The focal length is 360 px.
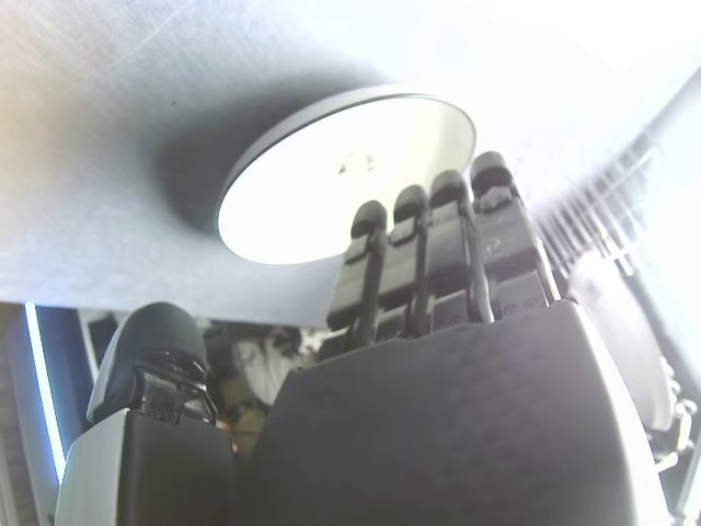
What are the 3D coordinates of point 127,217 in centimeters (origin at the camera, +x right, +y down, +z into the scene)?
(-15.6, -3.9, 22.7)

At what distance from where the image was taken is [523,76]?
271 millimetres

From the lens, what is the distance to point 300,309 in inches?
21.43

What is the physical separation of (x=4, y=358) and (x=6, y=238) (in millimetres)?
354

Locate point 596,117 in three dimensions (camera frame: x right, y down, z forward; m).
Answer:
(0.237, -0.173, 0.383)

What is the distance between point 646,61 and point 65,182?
462 millimetres

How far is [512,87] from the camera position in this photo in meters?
0.277

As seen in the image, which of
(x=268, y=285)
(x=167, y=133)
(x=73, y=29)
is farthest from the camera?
(x=268, y=285)

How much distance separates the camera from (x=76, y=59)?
14.0cm

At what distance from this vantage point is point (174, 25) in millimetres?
146

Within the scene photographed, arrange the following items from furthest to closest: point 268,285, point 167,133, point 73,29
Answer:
point 268,285 > point 167,133 > point 73,29

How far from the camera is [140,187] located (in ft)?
0.690

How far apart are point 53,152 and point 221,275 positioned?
0.613ft

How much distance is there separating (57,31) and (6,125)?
2.05 inches

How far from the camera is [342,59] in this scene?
192 millimetres

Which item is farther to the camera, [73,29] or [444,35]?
[444,35]

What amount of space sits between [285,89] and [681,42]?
0.374m

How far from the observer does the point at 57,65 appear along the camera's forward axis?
0.139 meters

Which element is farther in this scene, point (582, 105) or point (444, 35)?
point (582, 105)

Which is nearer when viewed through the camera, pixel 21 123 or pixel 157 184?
pixel 21 123

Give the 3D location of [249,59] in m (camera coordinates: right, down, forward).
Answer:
(-0.060, -0.105, 0.171)

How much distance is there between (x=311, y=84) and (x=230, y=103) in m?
0.045

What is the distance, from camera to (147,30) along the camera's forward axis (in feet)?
0.467
